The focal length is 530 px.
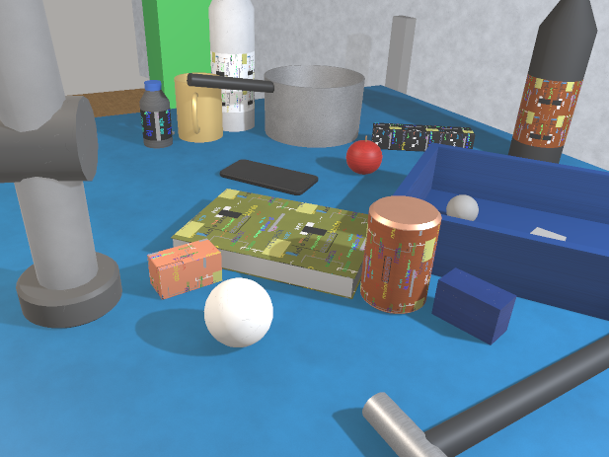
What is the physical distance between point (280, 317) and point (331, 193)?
0.322m

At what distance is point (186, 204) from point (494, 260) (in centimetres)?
43.6

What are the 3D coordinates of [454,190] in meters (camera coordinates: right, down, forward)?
(0.237, -0.061, 0.847)

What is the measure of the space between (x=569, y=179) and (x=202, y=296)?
54.6 centimetres

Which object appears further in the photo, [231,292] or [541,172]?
[541,172]

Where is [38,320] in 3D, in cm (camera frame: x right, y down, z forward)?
(-26.9, 9.3, 52.0)

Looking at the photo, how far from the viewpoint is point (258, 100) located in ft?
4.272

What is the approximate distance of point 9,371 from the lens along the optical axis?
1.549 feet

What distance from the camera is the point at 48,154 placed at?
449 millimetres

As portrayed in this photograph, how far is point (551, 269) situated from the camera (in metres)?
0.583

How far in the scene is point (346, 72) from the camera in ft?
3.650

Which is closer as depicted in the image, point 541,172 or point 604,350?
point 604,350

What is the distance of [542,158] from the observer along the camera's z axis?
95.6 centimetres

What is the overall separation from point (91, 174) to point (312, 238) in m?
0.273

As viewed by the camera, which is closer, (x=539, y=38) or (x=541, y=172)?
(x=541, y=172)

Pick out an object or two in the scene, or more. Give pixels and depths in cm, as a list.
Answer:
- bottle (556, 75): 88.9 cm
- book (283, 240): 64.7 cm
- hammer (494, 418): 42.6 cm
- can (399, 254): 53.4 cm

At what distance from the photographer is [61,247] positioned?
1.657 feet

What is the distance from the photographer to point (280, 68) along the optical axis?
43.62 inches
